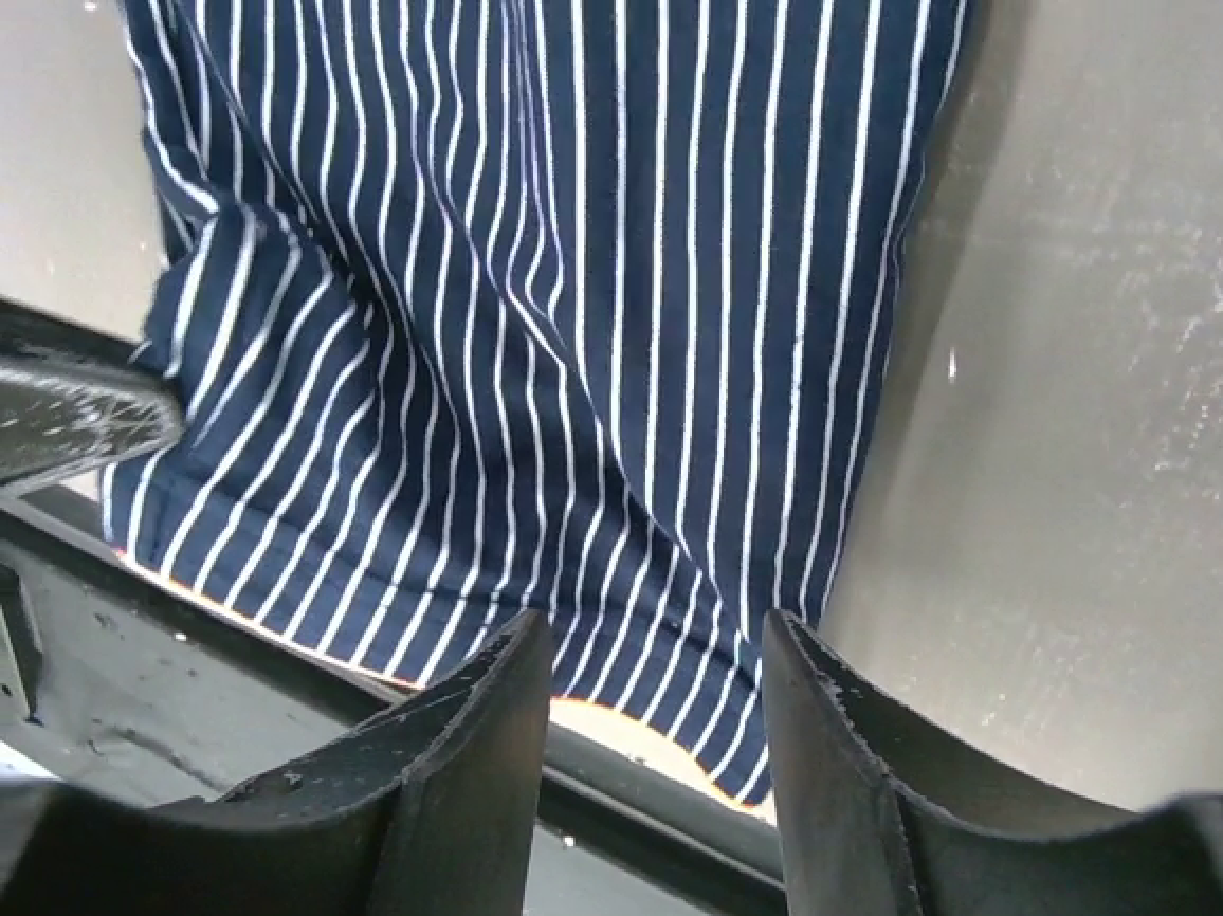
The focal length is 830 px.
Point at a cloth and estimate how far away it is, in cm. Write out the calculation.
Position in the image: (519, 322)
Opposite edges: (159, 373), (874, 401)
Apparent span = sqrt((874 - 159)^2 + (401 - 373)^2) = 716 px
Actual span ≈ 12.6 cm
Distance = focal length * actual span / apparent span = 830 * 12.6 / 716 = 14.6 cm
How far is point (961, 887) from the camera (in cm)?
5.1
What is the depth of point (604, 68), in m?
0.126
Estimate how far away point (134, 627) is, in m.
0.285
